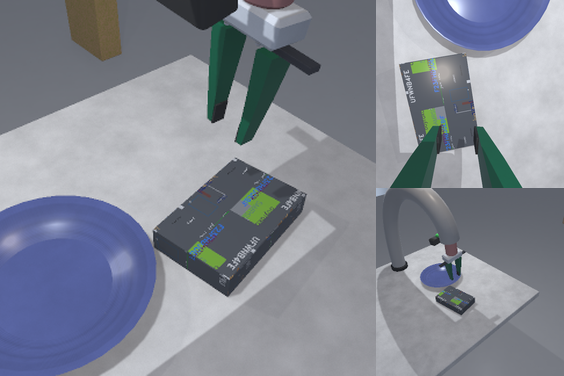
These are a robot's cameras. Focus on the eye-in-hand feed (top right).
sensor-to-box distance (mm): 247
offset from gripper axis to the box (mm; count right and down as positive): -26, -2
